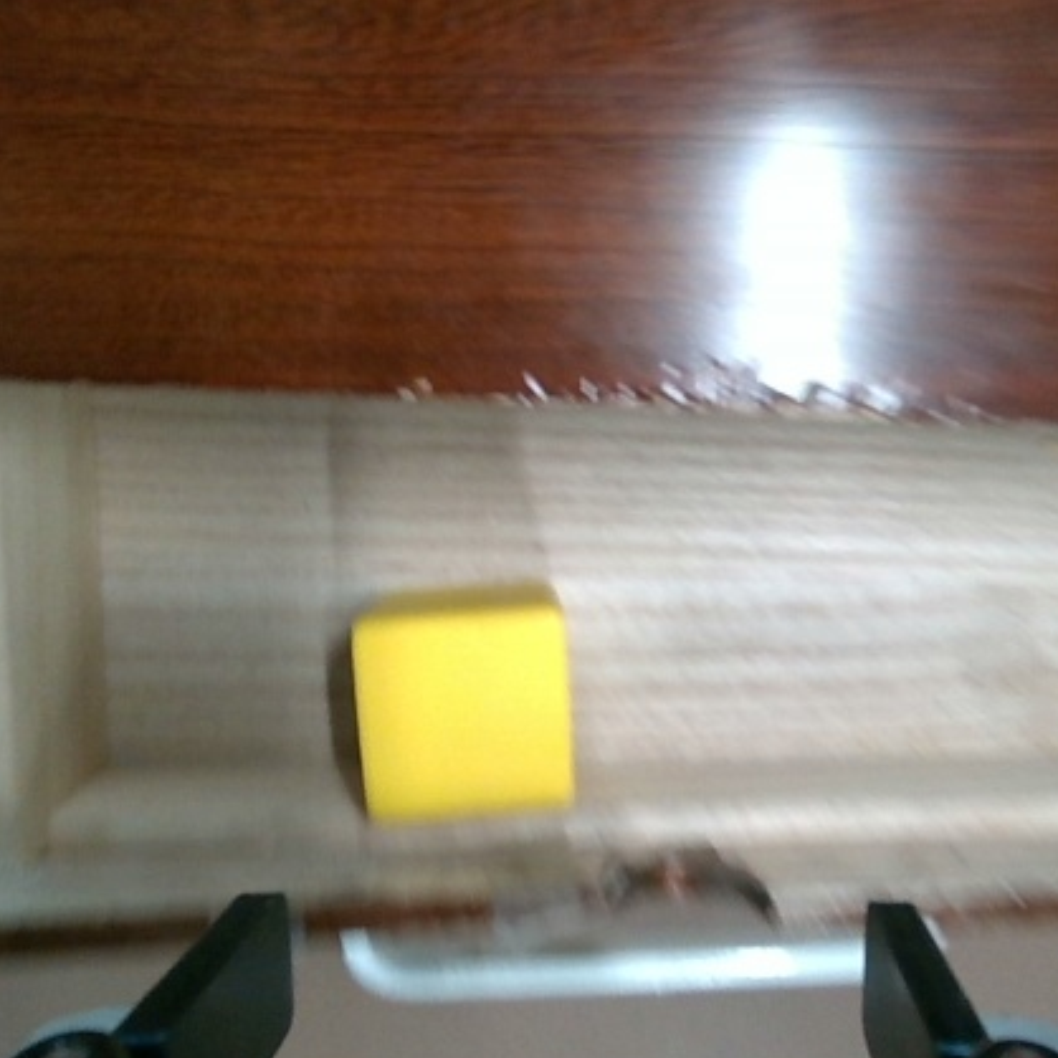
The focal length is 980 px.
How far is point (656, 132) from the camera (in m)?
0.185
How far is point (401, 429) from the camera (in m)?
0.265
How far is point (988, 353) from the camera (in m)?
0.198
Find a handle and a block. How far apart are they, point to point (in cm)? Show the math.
Handle: pixel (593, 965), depth ≈ 25.7 cm
Block: pixel (461, 707), depth ≈ 23.6 cm
Difference in the image plane ≈ 7.7 cm
Depth difference = 25.7 - 23.6 = 2.1 cm
Distance = √(difference in the image plane² + depth difference²) = √(7.7² + 2.1²) = 8.0 cm
